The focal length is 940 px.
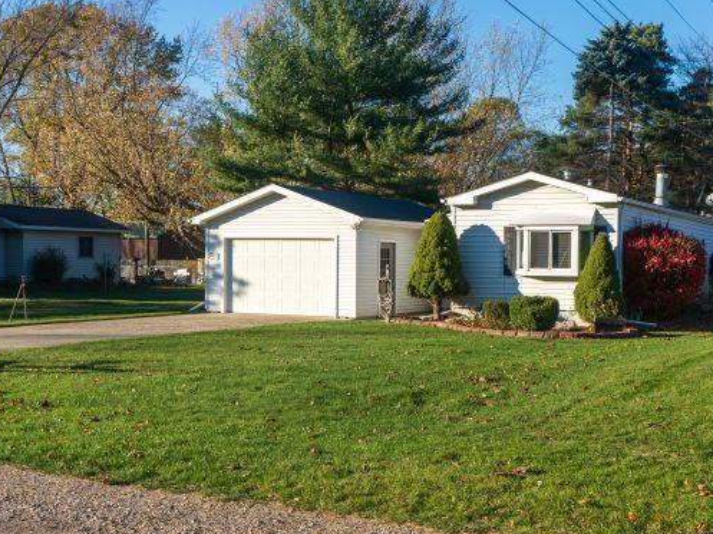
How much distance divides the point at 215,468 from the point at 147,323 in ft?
46.8

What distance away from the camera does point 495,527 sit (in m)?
6.02

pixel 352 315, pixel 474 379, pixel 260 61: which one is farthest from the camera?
pixel 260 61

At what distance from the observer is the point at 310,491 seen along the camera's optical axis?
690cm

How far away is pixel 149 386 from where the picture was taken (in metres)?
11.5

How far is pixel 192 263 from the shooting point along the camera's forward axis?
174 feet

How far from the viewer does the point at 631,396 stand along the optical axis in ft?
35.7

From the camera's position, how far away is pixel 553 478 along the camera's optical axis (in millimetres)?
7088

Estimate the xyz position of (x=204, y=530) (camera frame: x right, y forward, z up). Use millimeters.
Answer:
(-983, 6039, -1702)

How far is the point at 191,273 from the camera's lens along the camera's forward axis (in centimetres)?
4897

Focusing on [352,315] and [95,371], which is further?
[352,315]

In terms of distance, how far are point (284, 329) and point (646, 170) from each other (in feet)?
106

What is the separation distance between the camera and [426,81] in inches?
1382

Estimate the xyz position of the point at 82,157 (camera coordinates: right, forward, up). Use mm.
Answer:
(-11331, 39065, 4533)

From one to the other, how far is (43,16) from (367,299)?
88.0 ft

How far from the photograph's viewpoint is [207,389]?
36.9ft

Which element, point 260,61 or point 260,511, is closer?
point 260,511

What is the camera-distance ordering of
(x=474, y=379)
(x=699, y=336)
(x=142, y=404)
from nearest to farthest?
(x=142, y=404) < (x=474, y=379) < (x=699, y=336)

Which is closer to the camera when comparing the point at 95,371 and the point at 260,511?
the point at 260,511

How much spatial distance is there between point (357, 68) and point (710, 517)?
2854 cm

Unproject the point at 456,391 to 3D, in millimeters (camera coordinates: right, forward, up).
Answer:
(1235, 11559, -1527)

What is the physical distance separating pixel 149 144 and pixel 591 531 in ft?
115

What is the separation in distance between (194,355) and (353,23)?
21743 mm
